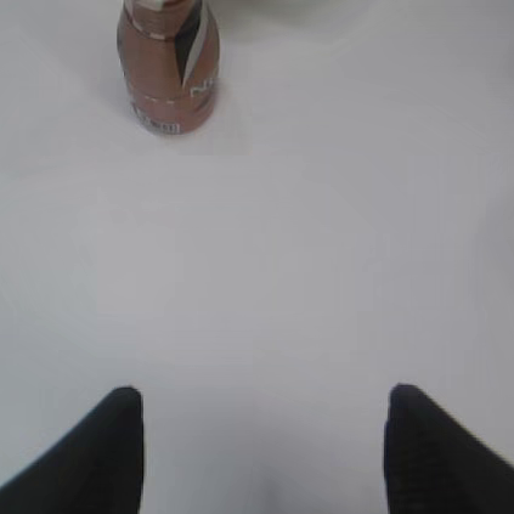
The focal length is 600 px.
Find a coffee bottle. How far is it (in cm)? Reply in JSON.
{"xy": [168, 37], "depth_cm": 29.8}
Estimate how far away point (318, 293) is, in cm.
38.8
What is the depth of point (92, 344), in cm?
36.7
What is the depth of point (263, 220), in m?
0.39
